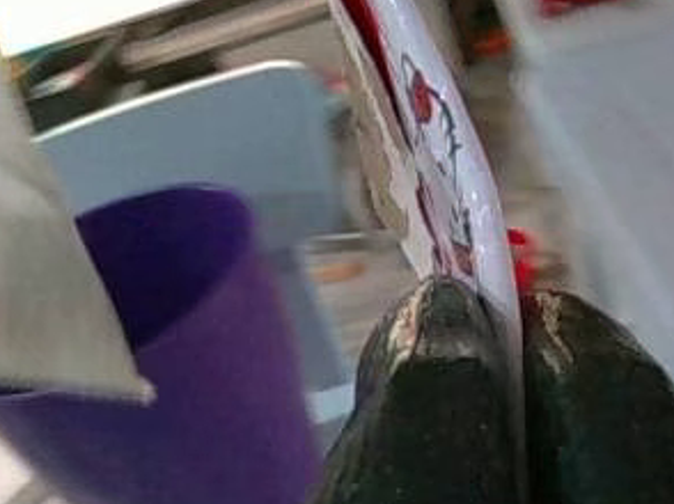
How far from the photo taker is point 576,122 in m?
0.36

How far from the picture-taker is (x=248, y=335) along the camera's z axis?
78.8 centimetres

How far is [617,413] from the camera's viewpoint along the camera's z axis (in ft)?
0.22

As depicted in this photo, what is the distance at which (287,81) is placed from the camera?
0.91 metres

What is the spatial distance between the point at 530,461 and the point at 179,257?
0.82m

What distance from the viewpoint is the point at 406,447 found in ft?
0.21

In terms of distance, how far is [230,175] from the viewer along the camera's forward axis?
0.94 m

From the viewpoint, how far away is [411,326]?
0.260 feet

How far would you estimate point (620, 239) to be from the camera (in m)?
0.29

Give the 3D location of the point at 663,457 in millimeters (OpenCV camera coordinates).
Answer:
(23, 15, 64)

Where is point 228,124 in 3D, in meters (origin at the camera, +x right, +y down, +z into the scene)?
(-0.106, -0.124, 0.925)

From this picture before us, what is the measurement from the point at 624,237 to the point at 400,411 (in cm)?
24.2

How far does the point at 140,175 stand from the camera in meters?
0.94

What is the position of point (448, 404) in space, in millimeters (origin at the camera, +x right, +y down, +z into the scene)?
(8, 11, 68)
